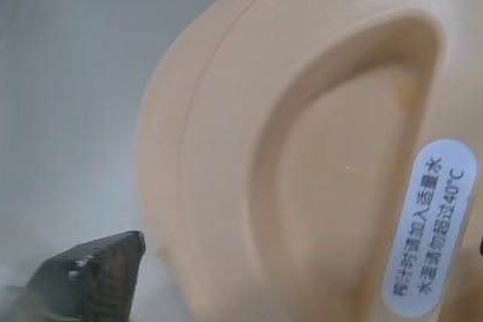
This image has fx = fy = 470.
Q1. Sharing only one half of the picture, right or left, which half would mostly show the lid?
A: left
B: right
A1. B

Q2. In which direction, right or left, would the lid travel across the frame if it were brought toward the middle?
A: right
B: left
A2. B

